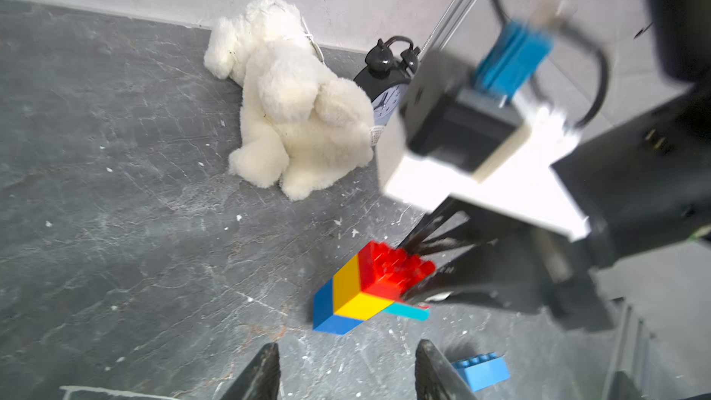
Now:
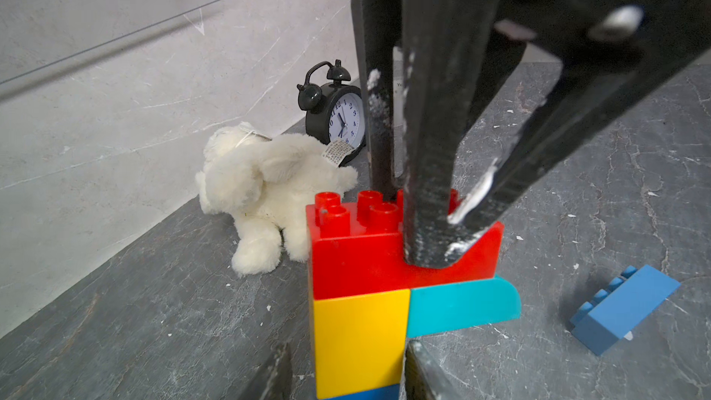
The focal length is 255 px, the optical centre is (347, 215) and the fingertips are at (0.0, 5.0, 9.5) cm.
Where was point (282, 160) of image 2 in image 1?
[345, 110]
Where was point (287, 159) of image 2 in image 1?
[349, 113]
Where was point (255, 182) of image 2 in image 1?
[311, 108]
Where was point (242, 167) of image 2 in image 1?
[312, 85]
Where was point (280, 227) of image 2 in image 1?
[288, 154]
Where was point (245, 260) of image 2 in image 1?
[251, 165]
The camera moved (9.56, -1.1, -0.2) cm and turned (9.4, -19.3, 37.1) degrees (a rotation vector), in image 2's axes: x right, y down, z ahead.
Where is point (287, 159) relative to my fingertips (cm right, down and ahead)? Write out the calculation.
Same point in image 1: (349, 113)
Lens distortion: small
With the camera's turn undone = (349, 113) rotated by (-9.4, 19.3, -37.1) degrees = (381, 147)
Disparity in x = 381 - 287 = 94 px
Pixels from centre = 381 - 347 = 34 px
Depth = (focal length · move right - pixels from centre · move ahead) / disparity = (255 · 9.56 - 34 · (-0.2)) / 94 = (2437.8 - (-6.8)) / 94 = 2444.6 / 94 = 26.0 cm
Right of the camera ≈ -6.1 cm
Down from the camera ≈ -5.3 cm
From the fingertips = (right, down, depth) - fingertips = (-6.1, -5.3, 26.0) - (0.0, 5.0, 9.5) = (-6.1, -10.3, 16.5) cm
Is that point where the fingertips would close? no
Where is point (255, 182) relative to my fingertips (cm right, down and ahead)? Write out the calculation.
Same point in image 1: (311, 108)
Lens distortion: small
With the camera's turn undone = (311, 108) rotated by (-9.4, 19.3, -37.1) degrees = (351, 168)
Disparity in x = 351 - 255 = 96 px
Pixels from centre = 351 - 347 = 4 px
Depth = (focal length · move right - pixels from centre · move ahead) / disparity = (255 · 9.56 - 4 · (-0.2)) / 96 = (2437.8 - (-0.8)) / 96 = 2438.6 / 96 = 25.4 cm
Right of the camera ≈ -9.2 cm
Down from the camera ≈ -3.0 cm
From the fingertips = (right, down, depth) - fingertips = (-9.2, -3.0, 25.4) - (0.0, 5.0, 9.5) = (-9.2, -8.0, 15.9) cm
Is that point where the fingertips would close? no
